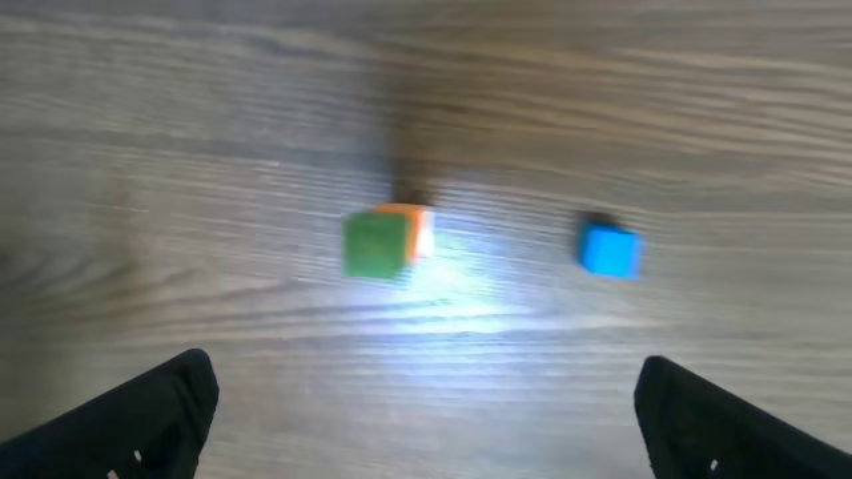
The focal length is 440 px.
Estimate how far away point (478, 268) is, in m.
0.282
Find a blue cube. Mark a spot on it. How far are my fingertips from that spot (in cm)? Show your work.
Where the fingertips would meet: pixel (425, 377), depth ≈ 9.9 cm
Blue cube: pixel (610, 245), depth ≈ 24.5 cm
Ahead = object depth − fingertip depth = 24.5 − 9.9 = 14.6 cm
Right of the fingertips ≈ 10.5 cm
Down from the fingertips ≈ -3.0 cm
Straight-line distance = √(ahead² + right² + down²) = √(14.6² + 10.5² + (-3.0)²) = 18.2 cm
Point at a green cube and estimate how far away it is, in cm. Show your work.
Location: (377, 232)
Edge pixels: (377, 213), (377, 277)
Size in the image = 277 − 213 = 64 px
True size ≈ 2.6 cm
Depth = focal length × true size / size in the image = 440 × 2.6 / 64 = 17.9 cm
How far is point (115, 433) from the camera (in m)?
0.069
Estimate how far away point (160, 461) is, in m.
0.084
